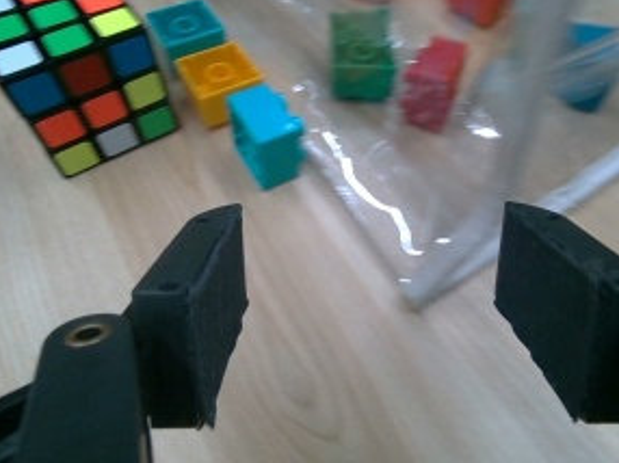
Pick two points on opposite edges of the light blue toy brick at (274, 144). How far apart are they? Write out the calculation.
True size ≈ 4.3 cm
Opposite edges: (247, 90), (291, 179)
Size in the image = sqrt((291 - 247)^2 + (179 - 90)^2) = 99 px
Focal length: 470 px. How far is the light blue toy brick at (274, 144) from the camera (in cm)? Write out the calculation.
Distance from the camera = focal length * true size / size in the image = 470 * 4.3 / 99 = 20.4 cm
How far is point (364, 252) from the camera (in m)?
0.196
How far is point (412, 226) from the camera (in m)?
0.205
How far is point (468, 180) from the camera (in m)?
0.221
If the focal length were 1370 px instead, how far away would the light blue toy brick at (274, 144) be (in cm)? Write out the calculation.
Distance from the camera = focal length * true size / size in the image = 1370 * 4.3 / 99 = 59.5 cm
